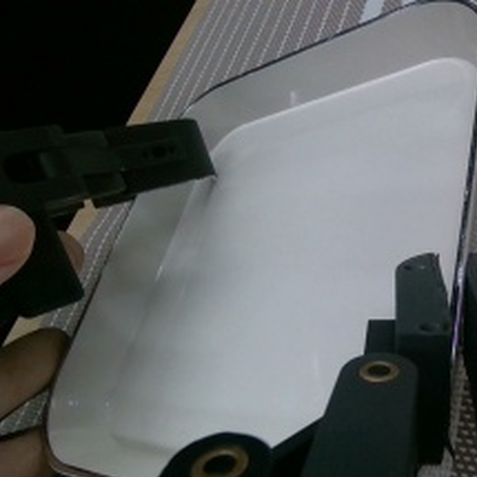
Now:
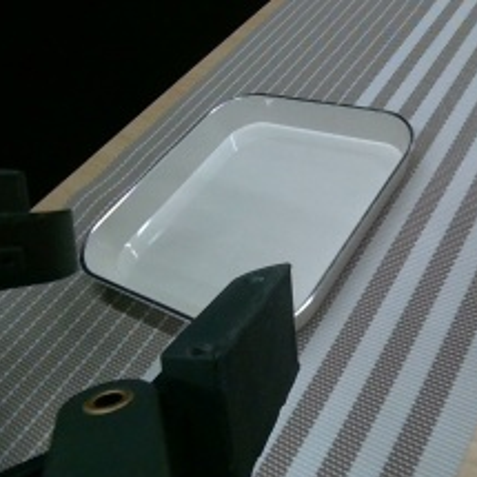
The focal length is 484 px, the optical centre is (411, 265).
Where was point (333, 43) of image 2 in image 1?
out of view
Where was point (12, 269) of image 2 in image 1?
moved
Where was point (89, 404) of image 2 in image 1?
on the gripper
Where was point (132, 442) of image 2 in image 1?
on the gripper
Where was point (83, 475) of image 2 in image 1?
on the gripper
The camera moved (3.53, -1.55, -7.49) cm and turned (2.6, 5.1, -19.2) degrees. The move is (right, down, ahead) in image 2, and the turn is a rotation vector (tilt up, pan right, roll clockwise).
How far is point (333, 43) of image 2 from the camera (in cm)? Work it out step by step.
Same point in image 1: out of view, so can't triangulate
Estimated depth ≈ 36.7 cm
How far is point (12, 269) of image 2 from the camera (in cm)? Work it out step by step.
Same point in image 1: it moved, so can't triangulate
Estimated depth ≈ 15.4 cm
